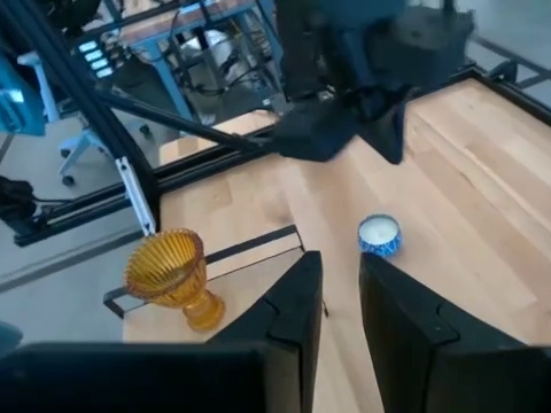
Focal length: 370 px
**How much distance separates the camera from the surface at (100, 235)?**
~83 in

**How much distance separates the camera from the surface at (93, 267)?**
~76 in

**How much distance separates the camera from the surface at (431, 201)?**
~23 in

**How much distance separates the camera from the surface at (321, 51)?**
~11 in

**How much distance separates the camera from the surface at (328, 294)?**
~20 in

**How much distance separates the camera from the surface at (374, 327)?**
~3 in

